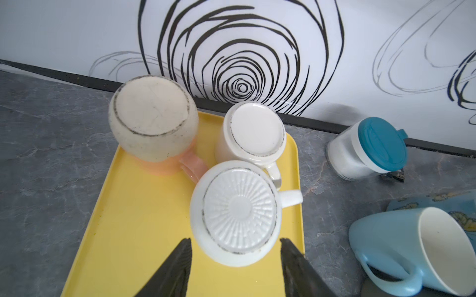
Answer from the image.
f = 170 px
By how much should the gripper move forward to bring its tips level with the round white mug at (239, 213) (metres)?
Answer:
0.053 m
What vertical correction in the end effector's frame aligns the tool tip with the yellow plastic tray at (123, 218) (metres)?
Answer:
down 0.071 m
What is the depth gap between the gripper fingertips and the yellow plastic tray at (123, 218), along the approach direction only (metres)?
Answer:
0.087 m
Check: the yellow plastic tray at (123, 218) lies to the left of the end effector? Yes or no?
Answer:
yes
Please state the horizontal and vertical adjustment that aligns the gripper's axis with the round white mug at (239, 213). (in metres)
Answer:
right 0.005 m; down 0.031 m
